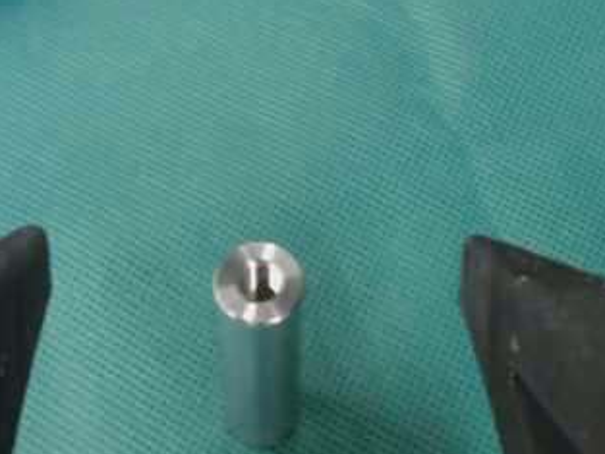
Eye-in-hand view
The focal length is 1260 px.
**What is the depth value of the spot at pixel (55, 402), in mm?**
203 mm

**Which has the larger distance to the camera, the spot at pixel (283, 433) or the spot at pixel (362, 111)?**
the spot at pixel (362, 111)

**Depth estimate for the spot at pixel (580, 170), please. Give it in mm.**
226 mm

